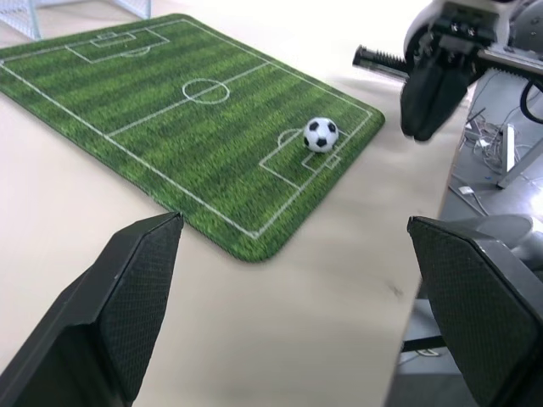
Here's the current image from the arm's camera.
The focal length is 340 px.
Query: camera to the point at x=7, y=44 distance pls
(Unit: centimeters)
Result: 24.8cm.
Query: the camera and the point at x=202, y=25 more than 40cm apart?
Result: Nope.
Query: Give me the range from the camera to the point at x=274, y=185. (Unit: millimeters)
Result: 192mm.
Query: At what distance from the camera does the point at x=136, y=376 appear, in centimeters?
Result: 6.9cm.
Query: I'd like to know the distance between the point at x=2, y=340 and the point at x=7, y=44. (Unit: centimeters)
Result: 24.1cm.
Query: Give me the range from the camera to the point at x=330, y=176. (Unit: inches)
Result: 8.2in.
